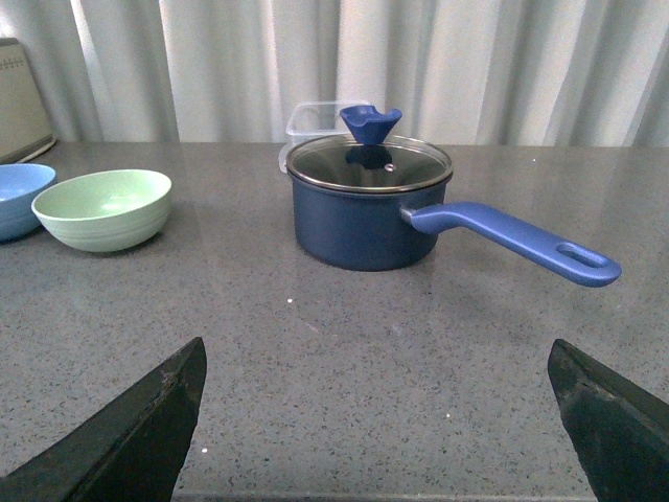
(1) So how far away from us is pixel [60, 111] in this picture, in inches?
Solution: That's 30.8 in.
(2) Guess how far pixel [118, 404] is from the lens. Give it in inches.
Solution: I'd estimate 2.9 in.
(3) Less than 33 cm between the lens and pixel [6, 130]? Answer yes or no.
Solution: No.
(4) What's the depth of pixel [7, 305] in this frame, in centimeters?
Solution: I'd estimate 36.8 cm.
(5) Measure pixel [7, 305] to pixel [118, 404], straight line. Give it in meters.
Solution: 0.388 m or so.
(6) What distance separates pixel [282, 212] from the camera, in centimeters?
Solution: Around 52.6 cm.
